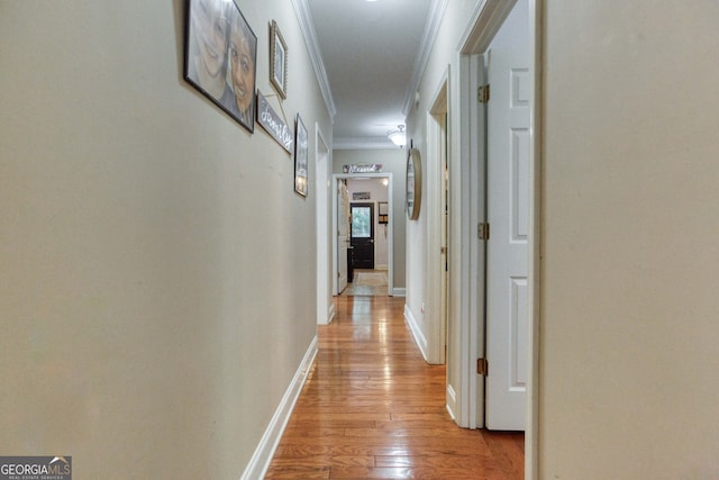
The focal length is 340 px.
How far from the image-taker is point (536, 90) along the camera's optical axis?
3.28ft

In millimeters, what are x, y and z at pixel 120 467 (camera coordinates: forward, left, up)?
(661, 465, -442)

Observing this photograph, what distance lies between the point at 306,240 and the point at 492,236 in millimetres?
1409

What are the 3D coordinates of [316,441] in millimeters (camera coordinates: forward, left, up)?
(1714, 218, -1015)

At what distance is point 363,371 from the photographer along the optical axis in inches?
102

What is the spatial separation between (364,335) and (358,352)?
20.0 inches

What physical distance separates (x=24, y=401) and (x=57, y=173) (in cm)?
34

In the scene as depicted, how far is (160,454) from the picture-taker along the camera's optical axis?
787 mm

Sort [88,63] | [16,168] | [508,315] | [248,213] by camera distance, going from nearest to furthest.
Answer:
[16,168]
[88,63]
[248,213]
[508,315]

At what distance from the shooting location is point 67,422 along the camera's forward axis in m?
0.55

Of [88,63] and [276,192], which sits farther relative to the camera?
[276,192]

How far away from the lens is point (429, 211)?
2.83 metres

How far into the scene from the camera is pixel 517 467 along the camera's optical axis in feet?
5.00

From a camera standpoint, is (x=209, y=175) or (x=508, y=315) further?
(x=508, y=315)

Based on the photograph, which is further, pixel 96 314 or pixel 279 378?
pixel 279 378

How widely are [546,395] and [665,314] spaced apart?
494mm

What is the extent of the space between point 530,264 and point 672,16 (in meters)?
0.65

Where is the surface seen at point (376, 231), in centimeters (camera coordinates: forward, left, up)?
(1073, -55, 28)

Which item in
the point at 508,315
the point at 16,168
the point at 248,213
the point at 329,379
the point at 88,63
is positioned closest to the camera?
the point at 16,168

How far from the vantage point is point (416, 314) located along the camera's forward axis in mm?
3559

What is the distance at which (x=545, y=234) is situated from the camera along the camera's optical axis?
0.98 metres

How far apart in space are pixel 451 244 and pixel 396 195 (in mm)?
3920

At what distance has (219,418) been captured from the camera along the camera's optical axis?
109 centimetres
